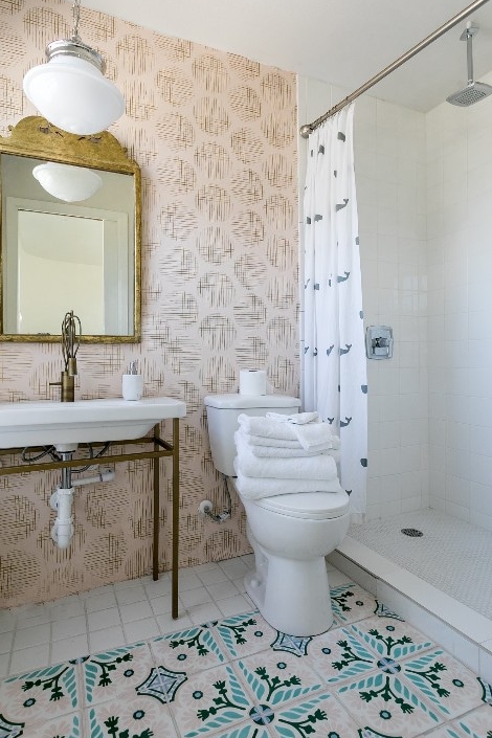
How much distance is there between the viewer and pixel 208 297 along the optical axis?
2.11m

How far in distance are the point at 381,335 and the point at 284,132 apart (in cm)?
124

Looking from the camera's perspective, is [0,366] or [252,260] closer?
[0,366]

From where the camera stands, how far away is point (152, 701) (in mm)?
1309

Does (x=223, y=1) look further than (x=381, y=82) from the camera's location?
No

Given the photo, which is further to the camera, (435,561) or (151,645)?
(435,561)

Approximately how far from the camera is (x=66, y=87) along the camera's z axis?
52.8 inches

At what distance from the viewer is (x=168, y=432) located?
2054mm

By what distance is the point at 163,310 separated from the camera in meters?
2.02

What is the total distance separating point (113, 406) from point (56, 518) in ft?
2.12

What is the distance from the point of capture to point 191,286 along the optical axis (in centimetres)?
208

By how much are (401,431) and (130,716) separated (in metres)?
1.98

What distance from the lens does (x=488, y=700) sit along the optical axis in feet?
4.26

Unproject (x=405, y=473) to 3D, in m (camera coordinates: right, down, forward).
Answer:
(0.96, 0.63, 2.68)

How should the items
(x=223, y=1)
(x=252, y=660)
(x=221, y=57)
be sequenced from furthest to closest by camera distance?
(x=221, y=57), (x=223, y=1), (x=252, y=660)

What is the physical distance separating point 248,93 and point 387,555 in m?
2.36

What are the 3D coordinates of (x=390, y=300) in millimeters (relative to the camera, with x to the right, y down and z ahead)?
(861, -406, 2620)

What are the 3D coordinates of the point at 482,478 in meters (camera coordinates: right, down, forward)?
(1.29, 0.60, 2.45)

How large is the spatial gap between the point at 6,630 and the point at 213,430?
41.8 inches

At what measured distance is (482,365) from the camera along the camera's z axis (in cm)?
243

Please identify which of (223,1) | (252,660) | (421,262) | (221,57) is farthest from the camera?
(421,262)

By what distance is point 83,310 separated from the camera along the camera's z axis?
1857 mm

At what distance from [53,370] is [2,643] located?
0.99 metres
